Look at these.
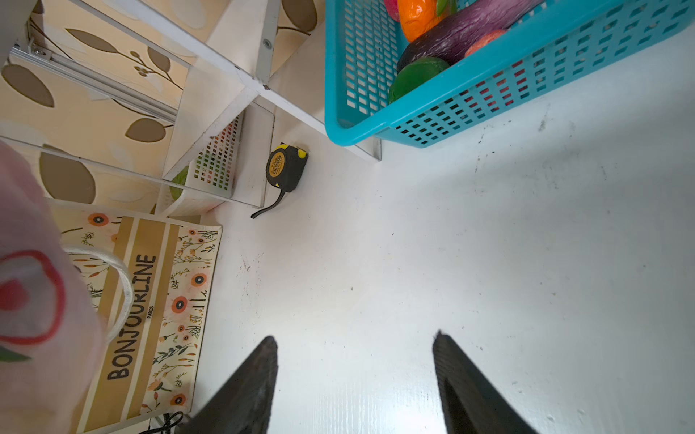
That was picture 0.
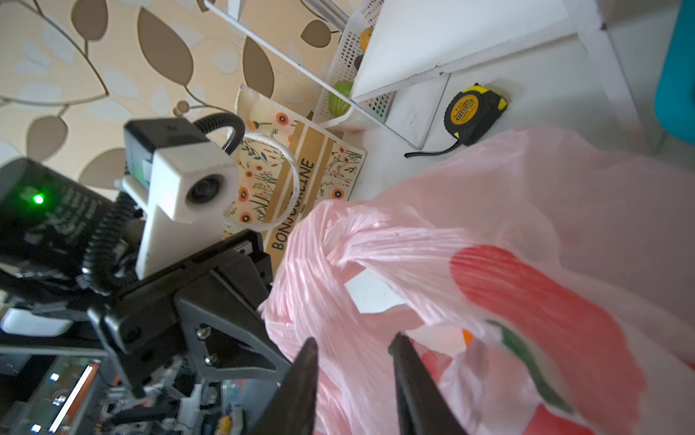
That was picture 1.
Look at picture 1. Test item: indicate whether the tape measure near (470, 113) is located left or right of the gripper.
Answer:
right
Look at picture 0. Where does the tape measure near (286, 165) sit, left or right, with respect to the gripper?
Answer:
left
